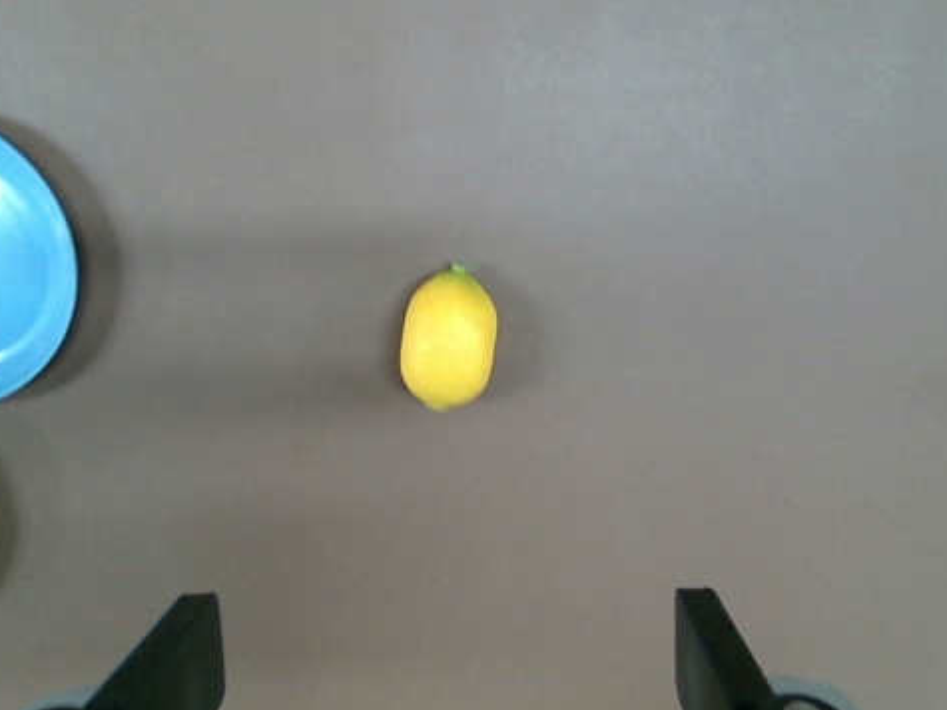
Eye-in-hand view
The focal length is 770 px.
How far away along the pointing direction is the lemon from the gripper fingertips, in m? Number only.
0.30
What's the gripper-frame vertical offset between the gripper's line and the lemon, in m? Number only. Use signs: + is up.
+0.02
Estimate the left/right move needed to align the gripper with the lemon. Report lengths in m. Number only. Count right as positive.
-0.02
